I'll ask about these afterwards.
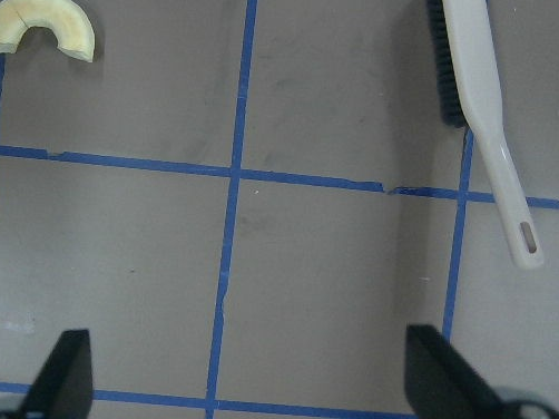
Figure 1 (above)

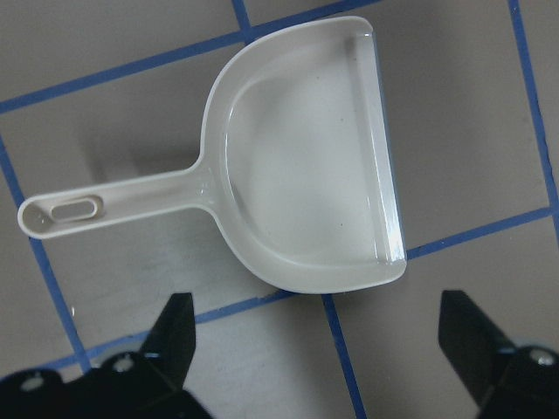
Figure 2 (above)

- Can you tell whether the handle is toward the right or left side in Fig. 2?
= left
